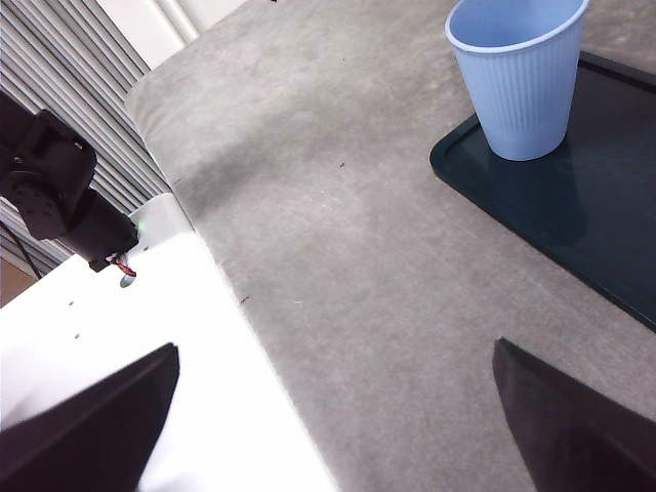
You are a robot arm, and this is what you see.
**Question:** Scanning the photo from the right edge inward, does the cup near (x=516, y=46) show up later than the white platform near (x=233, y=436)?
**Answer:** No

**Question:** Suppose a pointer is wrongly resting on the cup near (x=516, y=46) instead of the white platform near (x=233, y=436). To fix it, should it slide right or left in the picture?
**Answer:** Left

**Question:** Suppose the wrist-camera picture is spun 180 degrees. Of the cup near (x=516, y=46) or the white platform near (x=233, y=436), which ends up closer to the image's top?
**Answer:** The white platform

